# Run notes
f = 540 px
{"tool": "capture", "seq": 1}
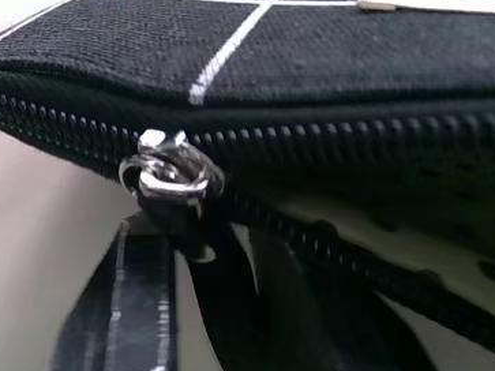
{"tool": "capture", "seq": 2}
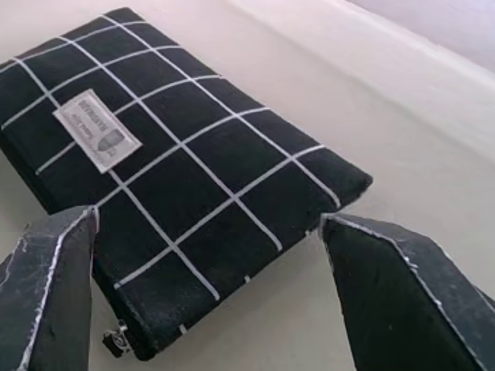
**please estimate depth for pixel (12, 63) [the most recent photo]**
The camera is 0.274 meters from pixel (12, 63).

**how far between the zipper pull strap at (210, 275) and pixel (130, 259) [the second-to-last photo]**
~0.014 meters

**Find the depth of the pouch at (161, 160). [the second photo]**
Roughly 0.231 meters.

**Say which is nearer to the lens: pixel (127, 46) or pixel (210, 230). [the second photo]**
Pixel (210, 230) is nearer.

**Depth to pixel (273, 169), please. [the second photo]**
0.228 meters.

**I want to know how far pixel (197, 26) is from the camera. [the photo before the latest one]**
Somewhere near 0.080 meters.

